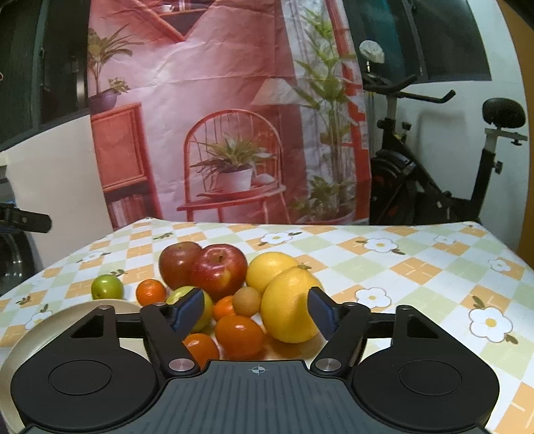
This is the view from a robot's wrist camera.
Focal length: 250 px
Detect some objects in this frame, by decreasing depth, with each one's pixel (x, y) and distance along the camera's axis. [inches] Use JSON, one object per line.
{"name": "black exercise bike", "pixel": [403, 192], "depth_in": 42.1}
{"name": "printed backdrop curtain", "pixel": [244, 111], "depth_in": 34.9}
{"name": "red apple", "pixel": [176, 261], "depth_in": 11.0}
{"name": "green lime", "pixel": [104, 286], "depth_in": 10.0}
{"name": "red apple", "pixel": [220, 270], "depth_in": 9.7}
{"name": "yellow lemon", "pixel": [264, 267], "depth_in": 9.5}
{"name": "small brown round fruit", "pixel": [246, 301], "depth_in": 7.8}
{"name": "yellow lemon", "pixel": [285, 315], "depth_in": 7.0}

